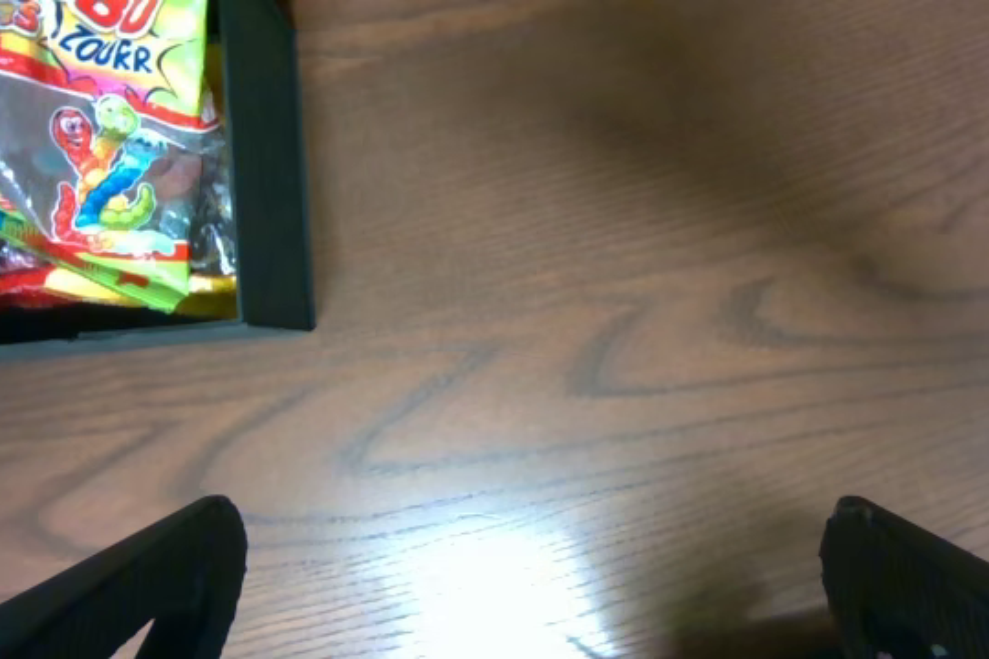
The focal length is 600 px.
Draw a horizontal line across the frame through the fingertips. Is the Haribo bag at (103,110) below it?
No.
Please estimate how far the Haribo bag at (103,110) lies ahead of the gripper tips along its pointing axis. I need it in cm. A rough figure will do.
Along the tool axis, the Haribo bag at (103,110) sits beyond the tool tip by 21 centimeters.
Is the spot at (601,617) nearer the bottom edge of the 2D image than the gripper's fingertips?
Yes.
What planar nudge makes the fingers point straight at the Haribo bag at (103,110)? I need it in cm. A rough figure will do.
The in-plane displacement between the gripper axis and the Haribo bag at (103,110) amounts to 19 centimeters to the left and 5 centimeters up.
